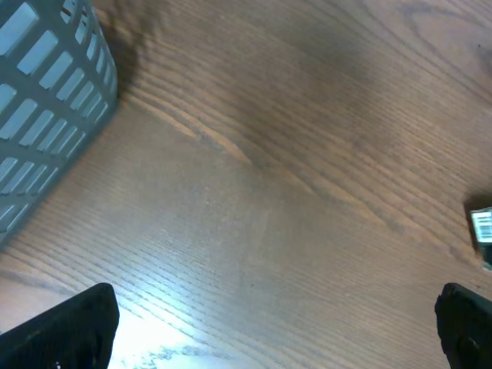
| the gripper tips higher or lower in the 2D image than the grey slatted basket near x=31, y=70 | lower |
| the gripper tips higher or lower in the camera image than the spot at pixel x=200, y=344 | higher |
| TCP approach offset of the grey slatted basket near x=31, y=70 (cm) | 11.1 |
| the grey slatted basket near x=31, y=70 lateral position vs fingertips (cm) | left: 12.7 |
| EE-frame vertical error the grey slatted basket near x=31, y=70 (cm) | up: 5.1 |
